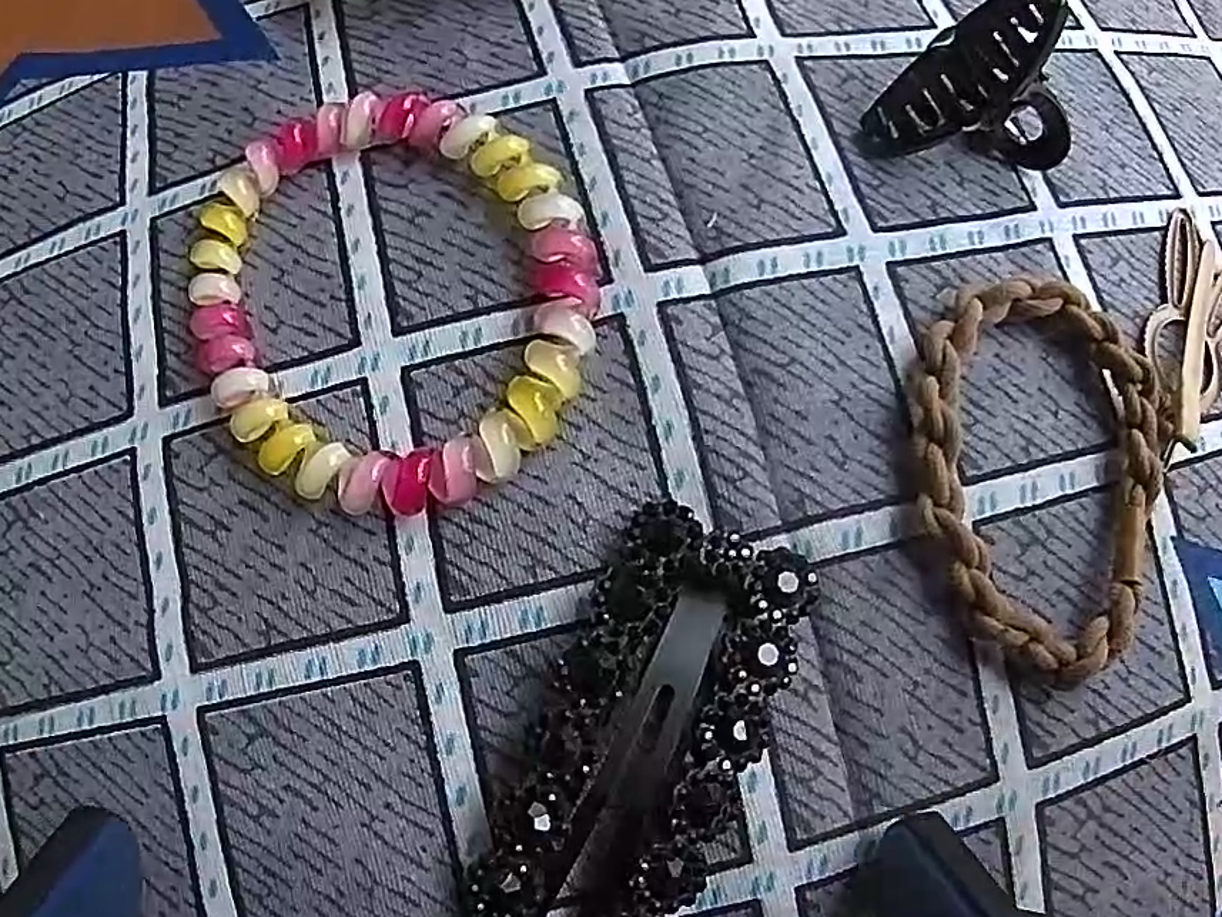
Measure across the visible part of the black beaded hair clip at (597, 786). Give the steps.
Physical span: about 2.8 cm
Endpoints: (527, 755), (716, 839)
Span in the image = sqrt((716 - 527)^2 + (839 - 755)^2) = 207 px
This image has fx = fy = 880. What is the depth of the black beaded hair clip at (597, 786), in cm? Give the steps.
Depth = focal length * physical span / span in the image = 880 * 2.8 / 207 = 11.9 cm
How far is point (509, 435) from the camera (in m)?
0.120
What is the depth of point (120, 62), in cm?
14.8
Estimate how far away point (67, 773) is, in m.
0.124
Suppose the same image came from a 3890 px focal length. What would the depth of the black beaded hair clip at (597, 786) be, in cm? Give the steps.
Depth = focal length * physical span / span in the image = 3890 * 2.8 / 207 = 52.6 cm
